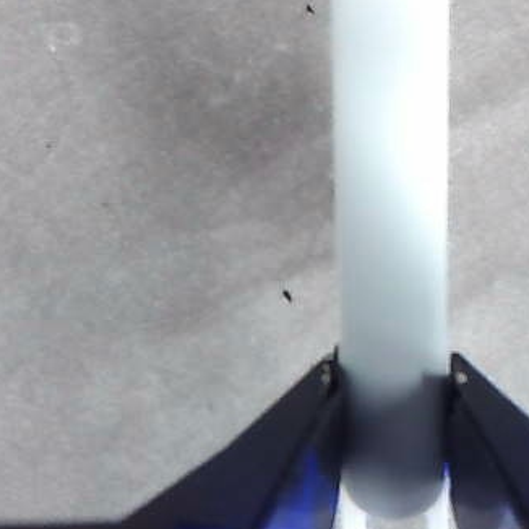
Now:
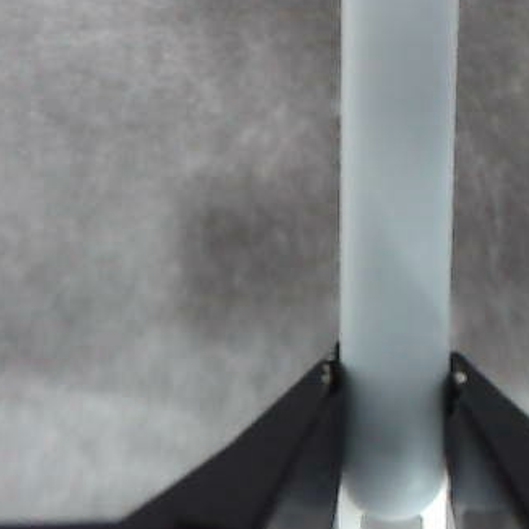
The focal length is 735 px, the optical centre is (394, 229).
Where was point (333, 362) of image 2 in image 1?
on the gripper
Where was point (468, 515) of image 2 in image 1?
on the gripper
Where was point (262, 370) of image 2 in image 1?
[296, 190]
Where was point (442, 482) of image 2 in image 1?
moved
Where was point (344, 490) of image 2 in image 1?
moved
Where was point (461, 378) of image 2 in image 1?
on the gripper
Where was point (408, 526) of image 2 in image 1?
moved
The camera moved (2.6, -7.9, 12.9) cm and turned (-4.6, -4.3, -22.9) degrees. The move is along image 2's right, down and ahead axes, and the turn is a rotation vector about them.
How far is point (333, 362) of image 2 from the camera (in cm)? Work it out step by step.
Same point in image 1: it moves with the camera, so can't triangulate
Estimated depth ≈ 12.7 cm
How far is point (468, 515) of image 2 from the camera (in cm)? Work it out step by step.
Same point in image 1: it moves with the camera, so can't triangulate
Estimated depth ≈ 10.8 cm
